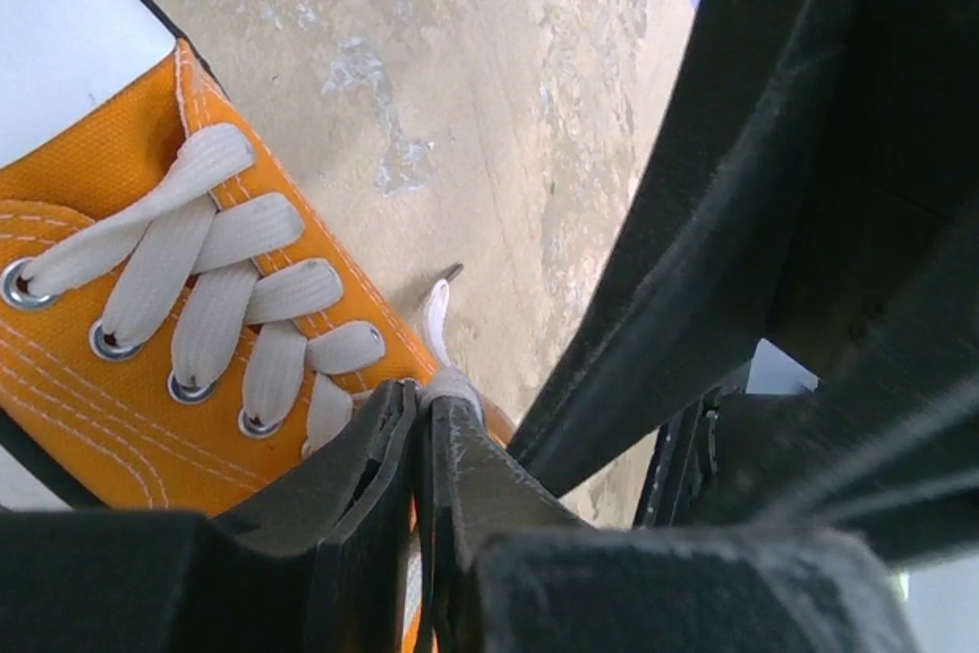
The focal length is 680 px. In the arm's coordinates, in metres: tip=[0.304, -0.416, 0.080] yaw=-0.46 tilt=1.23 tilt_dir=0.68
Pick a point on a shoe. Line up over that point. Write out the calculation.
Shoe: pixel (78, 298)
Spot straight below the gripper: (424, 395)
Error right in the image ≈ -0.063 m
Error up in the image ≈ 0.015 m
Image right, in the arm's axes = (cos(yaw), sin(yaw)) = (cos(-0.46), sin(-0.46)) = (0.896, -0.444)
Image up, in the arm's axes = (-sin(yaw), cos(yaw)) = (0.444, 0.896)
Move = error right × image right + error up × image up = -0.063 × (0.896, -0.444) + 0.015 × (0.444, 0.896) = (-0.050, 0.041) m
New position = tip + move = (0.304, -0.416) + (-0.050, 0.041) = (0.254, -0.375) m
Length of the move = √((-0.050)² + 0.041²) = 0.065 m
Lined up already (within 0.02 m)? 0.065 ≥ 0.02, so no
